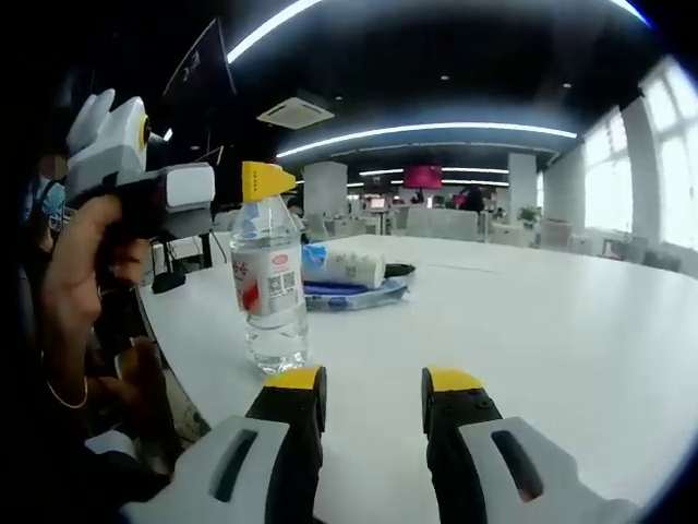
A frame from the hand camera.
**Report the depth value at pixel (x=203, y=323). A rough figure will do. Answer in a sentence.**
The distance from the camera to pixel (x=203, y=323) is 262 millimeters.

**If I drew a straight line from pixel (x=508, y=105) to pixel (x=478, y=257), how long would it be? A rough figure will do. Answer in a sentence.**
The distance from pixel (x=508, y=105) to pixel (x=478, y=257) is 3581 millimeters.

**What's the spatial distance between pixel (x=203, y=323) and pixel (x=314, y=228)? A rough figure will do. Answer in a sentence.**
In the real scene, pixel (x=203, y=323) and pixel (x=314, y=228) are separated by 3234 millimeters, point to point.

